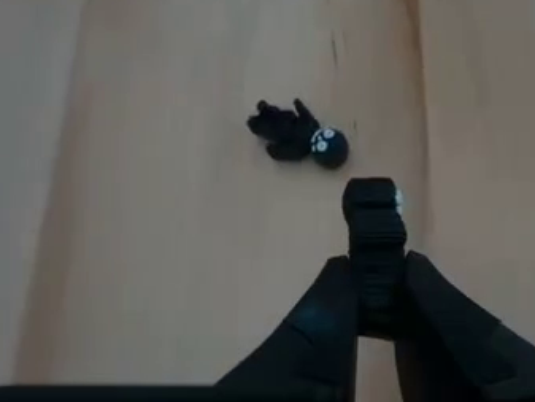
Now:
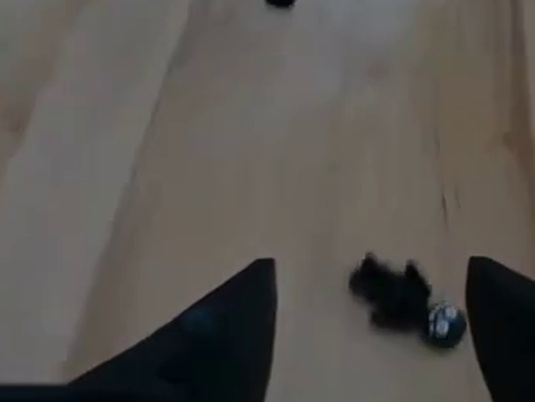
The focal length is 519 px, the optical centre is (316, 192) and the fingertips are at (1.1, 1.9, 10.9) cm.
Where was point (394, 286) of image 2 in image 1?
[284, 122]
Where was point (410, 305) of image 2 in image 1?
[297, 134]
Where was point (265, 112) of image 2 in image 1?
out of view
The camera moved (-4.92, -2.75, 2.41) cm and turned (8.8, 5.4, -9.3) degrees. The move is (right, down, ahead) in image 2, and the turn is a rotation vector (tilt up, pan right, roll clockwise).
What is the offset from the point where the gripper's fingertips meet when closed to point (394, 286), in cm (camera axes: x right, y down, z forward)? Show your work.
Same point in image 1: (284, 122)
Lens distortion: small
With the camera's turn undone = (284, 122) rotated by (-8.8, -5.4, 9.3) degrees = (240, 193)
Disparity in x = 240 - 394 = -154 px
Pixels from centre = 240 - 316 = -76 px
Depth = (focal length * move right - pixels from centre * move ahead) / disparity = (519 * (-4.92) - (-76) * 2.41) / (-154) = (-2553.48 - (-183.16)) / (-154) = -2370.32 / (-154) = 15.4 cm
Right of the camera = (x - centre x) * depth / focal length = (394 - 316) * 15.4 / 519 = 2.3 cm
Down from the camera = (y - centre y) * depth / focal length = (286 - 192) * 15.4 / 519 = 2.8 cm
From the fingertips = (right, down, depth) - fingertips = (2.3, 2.8, 15.4) - (1.1, 1.9, 10.9) = (1.2, 0.9, 4.5) cm
Between the fingers? no
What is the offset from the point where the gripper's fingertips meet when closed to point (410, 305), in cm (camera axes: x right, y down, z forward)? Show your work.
Same point in image 1: (297, 134)
Lens distortion: small
With the camera's turn undone = (297, 134) rotated by (-8.8, -5.4, 9.3) degrees = (251, 207)
Disparity in x = 251 - 410 = -159 px
Pixels from centre = 251 - 316 = -65 px
Depth = (focal length * move right - pixels from centre * move ahead) / disparity = (519 * (-4.92) - (-65) * 2.41) / (-159) = (-2553.48 - (-156.65)) / (-159) = -2396.83 / (-159) = 15.1 cm
Right of the camera = (x - centre x) * depth / focal length = (410 - 316) * 15.1 / 519 = 2.7 cm
Down from the camera = (y - centre y) * depth / focal length = (305 - 192) * 15.1 / 519 = 3.3 cm
From the fingertips = (right, down, depth) - fingertips = (2.7, 3.3, 15.1) - (1.1, 1.9, 10.9) = (1.6, 1.4, 4.2) cm
Between the fingers? no
